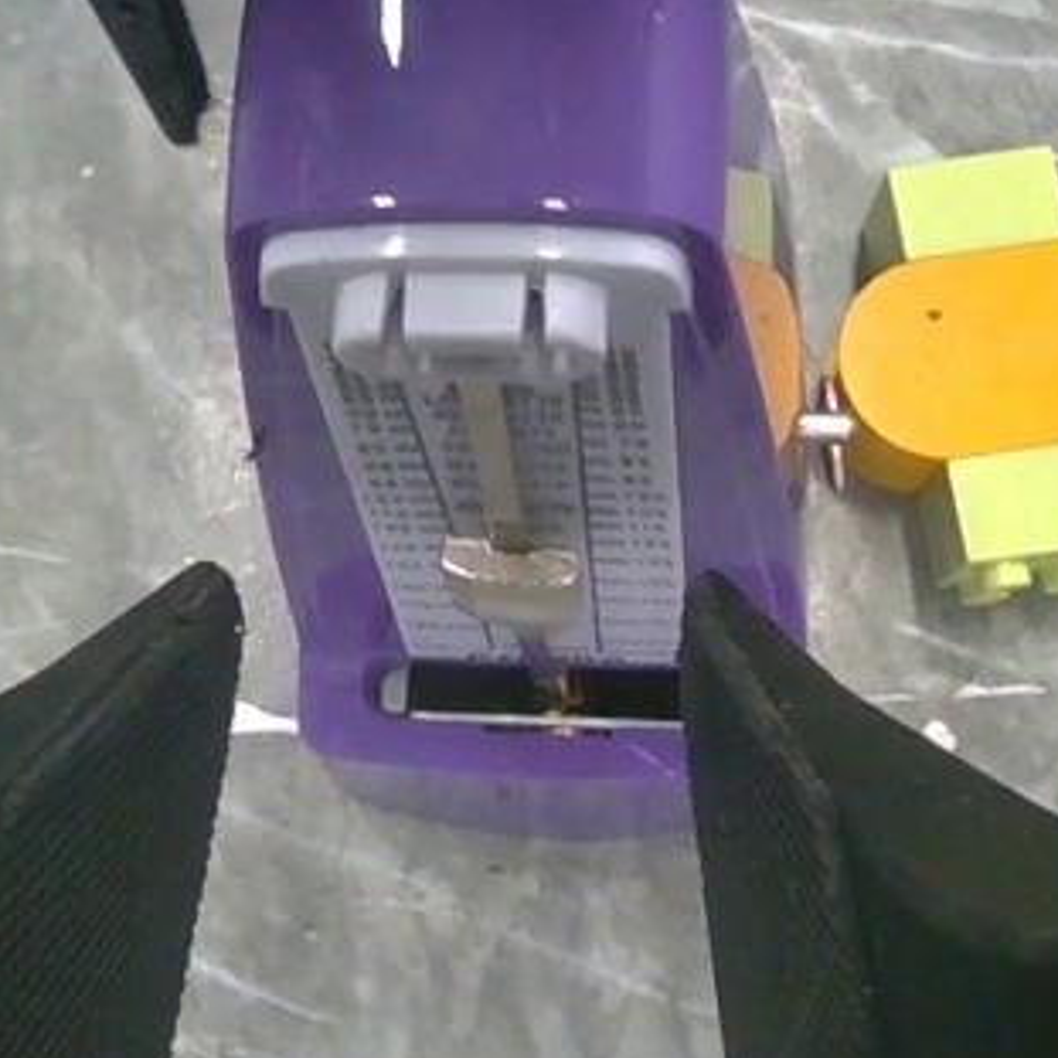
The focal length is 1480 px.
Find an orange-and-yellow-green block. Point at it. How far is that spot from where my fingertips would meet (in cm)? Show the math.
Where the fingertips would meet: pixel (449, 604), depth ≈ 14.9 cm
Orange-and-yellow-green block: pixel (1015, 341), depth ≈ 27.2 cm
Ahead = object depth - fingertip depth = 27.2 - 14.9 = 12.3 cm
Right of the fingertips ≈ 10.0 cm
Down from the fingertips ≈ -3.3 cm
Total distance = sqrt(ahead^2 + right^2 + down^2) = sqrt(12.3^2 + 10.0^2 + (-3.3)^2) = 16.2 cm
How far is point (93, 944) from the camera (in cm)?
10.1
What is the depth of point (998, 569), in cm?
26.5
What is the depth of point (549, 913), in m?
0.28
